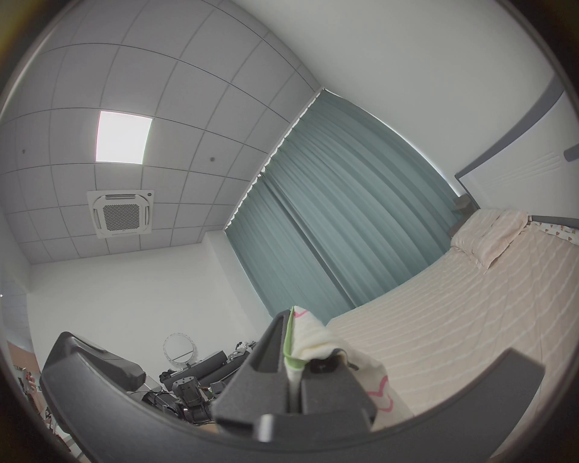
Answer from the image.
Of the spot at pixel column 225, row 107 and the spot at pixel column 255, row 260, the one sitting further away is the spot at pixel column 255, row 260.
The extra depth of the spot at pixel column 349, row 313 over the spot at pixel column 353, row 336 is 0.54 m.
The straight-line distance between the spot at pixel column 391, row 336 and the spot at pixel column 334, row 278 is 1.29 m.
The spot at pixel column 334, row 278 sits 1.99 m from the camera.
